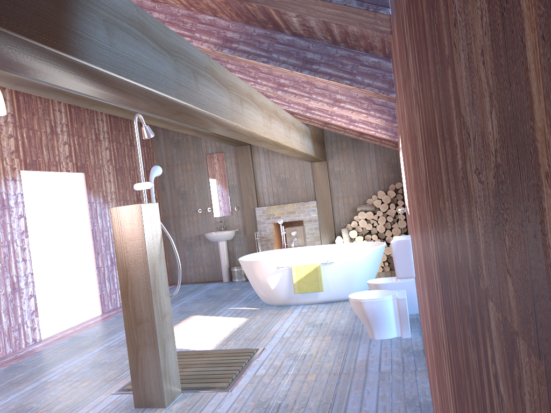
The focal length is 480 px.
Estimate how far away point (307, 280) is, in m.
5.901
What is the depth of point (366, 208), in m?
7.978
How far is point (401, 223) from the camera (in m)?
5.722
